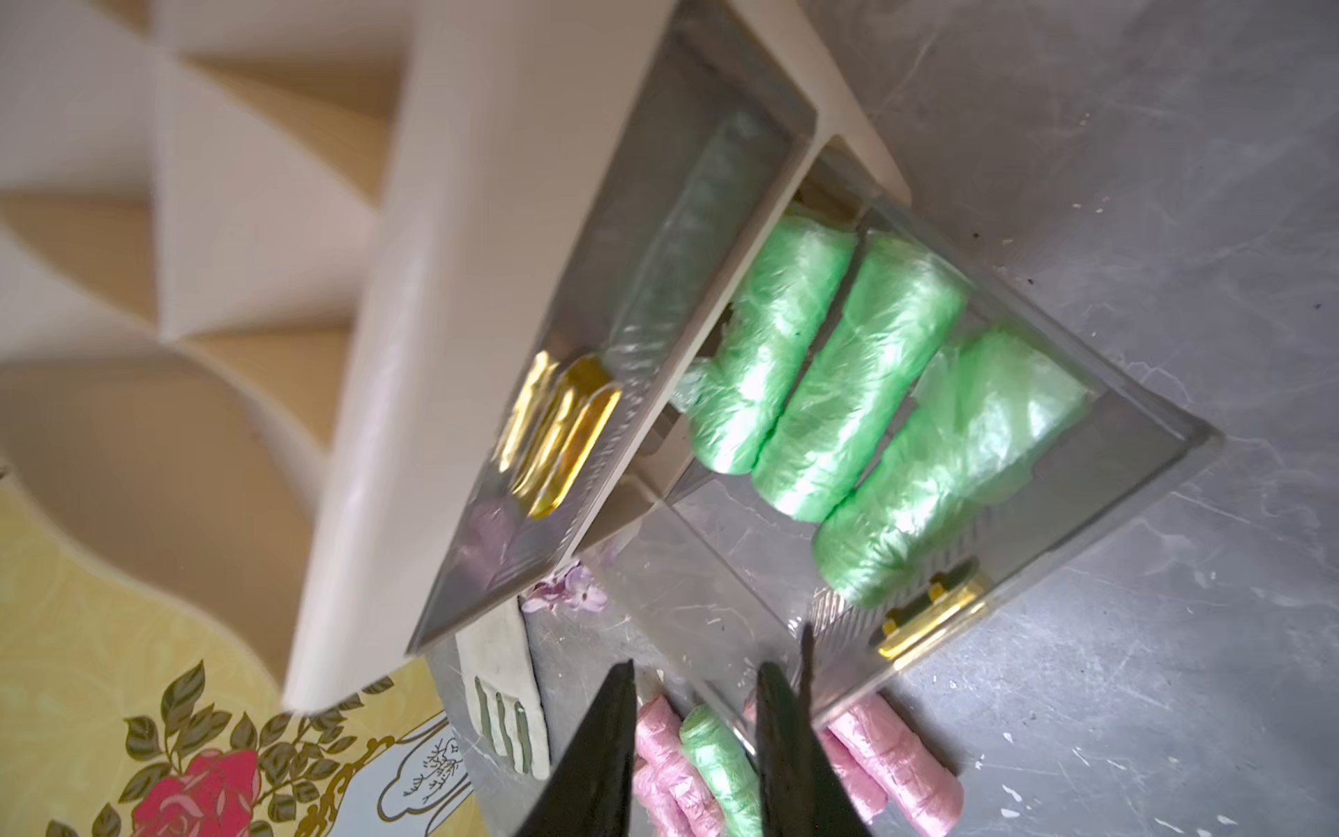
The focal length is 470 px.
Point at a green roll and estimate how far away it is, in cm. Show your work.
Pixel: (909, 298)
Endpoints: (814, 360), (900, 403)
Apparent size = √((900 − 814)² + (403 − 360)²) = 96 px
Physical size ≈ 3.4 cm
Depth = focal length × physical size ÷ apparent size = 470 × 3.4 ÷ 96 = 16.6 cm
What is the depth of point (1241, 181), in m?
0.195
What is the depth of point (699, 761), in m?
0.365
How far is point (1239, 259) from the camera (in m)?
0.199
